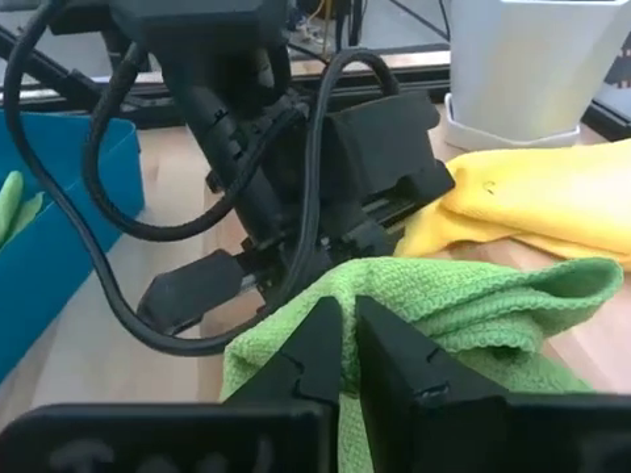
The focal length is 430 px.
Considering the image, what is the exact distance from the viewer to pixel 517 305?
115 mm

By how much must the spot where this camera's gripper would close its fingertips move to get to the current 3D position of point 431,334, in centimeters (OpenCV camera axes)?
(2.5, 0.7, 0.6)

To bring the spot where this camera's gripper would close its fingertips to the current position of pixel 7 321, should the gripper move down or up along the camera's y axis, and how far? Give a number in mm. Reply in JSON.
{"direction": "down", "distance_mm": 27}

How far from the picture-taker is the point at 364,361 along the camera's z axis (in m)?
0.08

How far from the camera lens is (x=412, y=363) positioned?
0.07 m

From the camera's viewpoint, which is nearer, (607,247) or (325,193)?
(325,193)

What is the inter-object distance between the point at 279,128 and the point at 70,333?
0.18m

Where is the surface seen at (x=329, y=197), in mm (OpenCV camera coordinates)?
(6, -18, 194)

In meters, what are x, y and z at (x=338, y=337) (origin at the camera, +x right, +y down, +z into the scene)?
(0.004, 0.019, 0.080)

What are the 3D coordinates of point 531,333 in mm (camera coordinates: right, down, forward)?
(60, 27, 119)

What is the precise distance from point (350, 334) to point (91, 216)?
24.5 centimetres

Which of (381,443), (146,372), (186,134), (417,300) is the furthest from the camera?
(186,134)

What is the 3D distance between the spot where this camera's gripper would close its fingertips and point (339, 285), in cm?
0.7

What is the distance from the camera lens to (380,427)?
0.247 ft

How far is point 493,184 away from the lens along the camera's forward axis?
32.7 cm

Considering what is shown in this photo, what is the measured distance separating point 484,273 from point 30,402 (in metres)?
0.23

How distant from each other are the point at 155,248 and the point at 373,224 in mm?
175

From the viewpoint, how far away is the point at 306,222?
0.18 m

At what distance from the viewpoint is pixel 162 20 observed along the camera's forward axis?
0.491 feet

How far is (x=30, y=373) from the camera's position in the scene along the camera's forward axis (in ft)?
0.76

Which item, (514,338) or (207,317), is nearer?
(514,338)

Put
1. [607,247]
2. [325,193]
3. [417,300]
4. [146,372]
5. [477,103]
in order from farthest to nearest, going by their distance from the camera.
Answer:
1. [477,103]
2. [607,247]
3. [146,372]
4. [325,193]
5. [417,300]

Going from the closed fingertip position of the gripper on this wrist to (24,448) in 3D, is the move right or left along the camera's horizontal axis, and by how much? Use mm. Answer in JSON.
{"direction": "left", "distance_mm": 31}

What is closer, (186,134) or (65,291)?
(65,291)

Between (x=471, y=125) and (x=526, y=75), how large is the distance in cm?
6.6

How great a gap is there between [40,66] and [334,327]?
1.590ft

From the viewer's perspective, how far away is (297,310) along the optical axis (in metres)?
0.11
